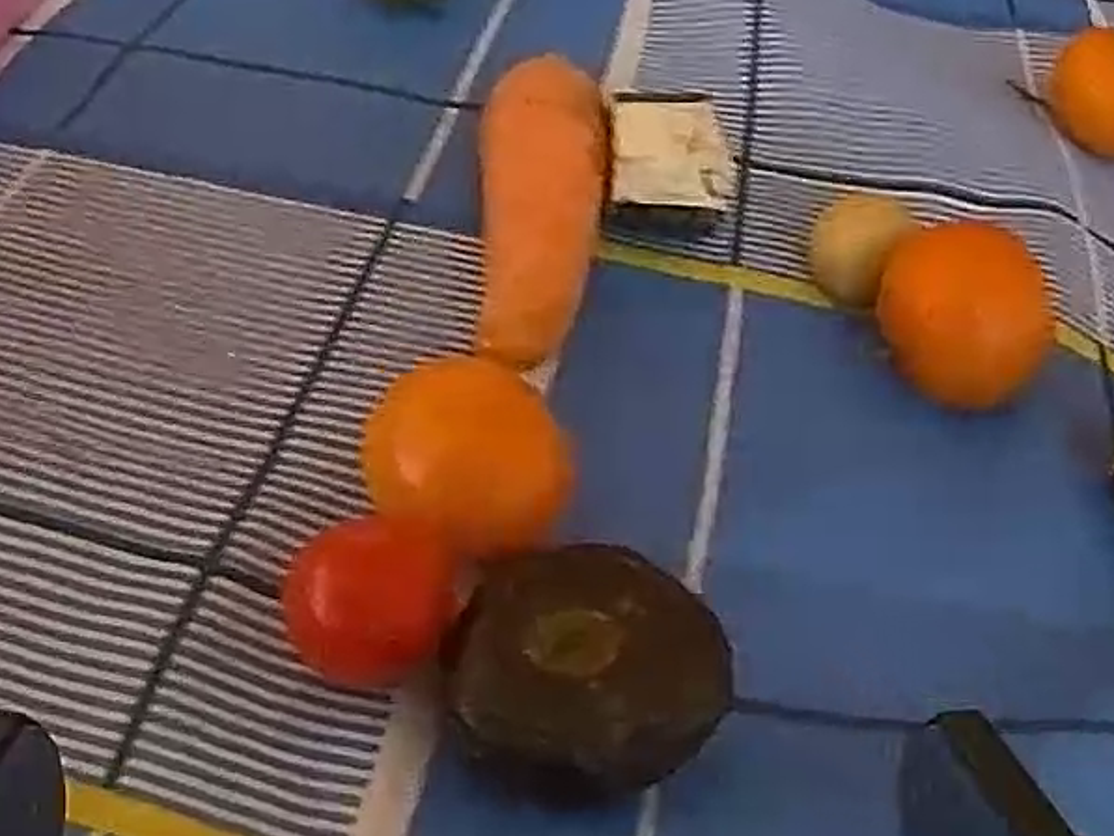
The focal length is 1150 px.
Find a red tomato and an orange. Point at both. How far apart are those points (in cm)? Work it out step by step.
Red tomato: pixel (364, 592), depth ≈ 16.5 cm
Orange: pixel (458, 448), depth ≈ 18.2 cm
Gap in the image plane ≈ 2.4 cm
Depth gap = 18.2 - 16.5 = 1.7 cm
Straight-line distance = sqrt(gap in the image plane^2 + depth gap^2) = sqrt(2.4^2 + 1.7^2) = 2.9 cm
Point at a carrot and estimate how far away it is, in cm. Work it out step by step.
Location: (540, 120)
Edge pixels: (482, 210), (600, 213)
Apparent size = sqrt((600 - 482)^2 + (213 - 210)^2) = 118 px
True size ≈ 2.5 cm
Distance = focal length * true size / apparent size = 1150 * 2.5 / 118 = 24.4 cm
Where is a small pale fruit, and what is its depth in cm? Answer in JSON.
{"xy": [851, 239], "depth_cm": 24.2}
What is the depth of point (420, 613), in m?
0.165
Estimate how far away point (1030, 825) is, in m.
0.083
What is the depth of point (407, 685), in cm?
17.7
